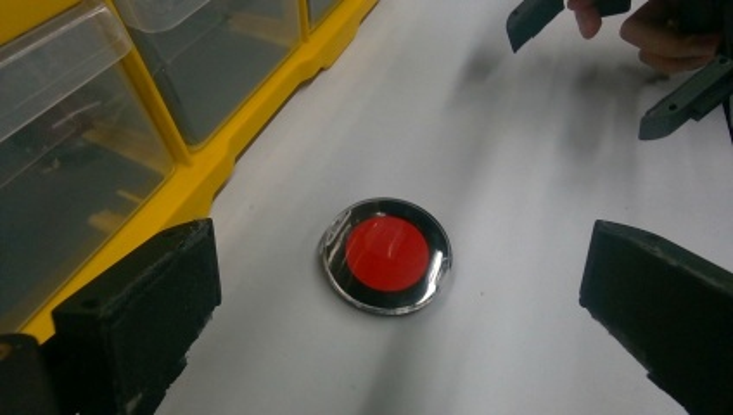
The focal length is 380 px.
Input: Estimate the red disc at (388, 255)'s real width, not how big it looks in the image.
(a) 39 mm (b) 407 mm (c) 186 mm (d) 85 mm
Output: a
